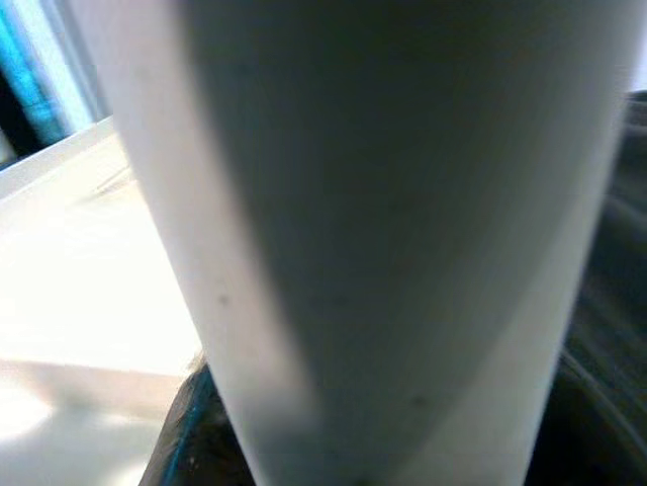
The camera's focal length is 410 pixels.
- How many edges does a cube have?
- A cube has 12 edges.
- Please tell me the depth of the point @ (404, 222) as seen from the camera.
- 4.6 cm
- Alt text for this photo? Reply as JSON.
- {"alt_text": "Blurry close-up of a tapered, pale grey object in shadow, with a bright white surface to the left and dark material to the right."}
- What's the distance from my viewpoint to the spot at (312, 161)?
- 4.3 cm
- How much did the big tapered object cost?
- I can't tell its price from a photo.
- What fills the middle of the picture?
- a blurry, tapered, pale grey object
